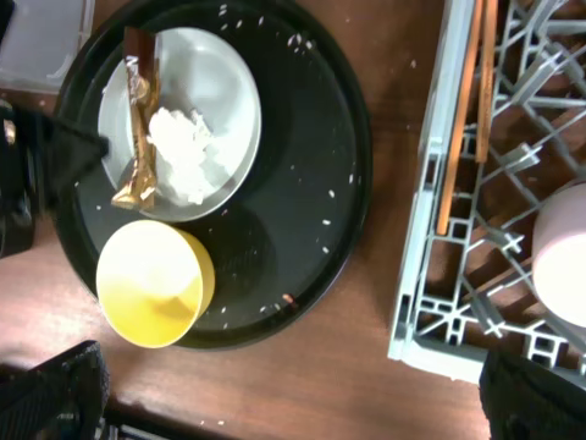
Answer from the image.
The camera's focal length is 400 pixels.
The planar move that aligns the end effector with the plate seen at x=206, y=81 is 88 mm left and 32 mm up.
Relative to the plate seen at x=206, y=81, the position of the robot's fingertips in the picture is lower.
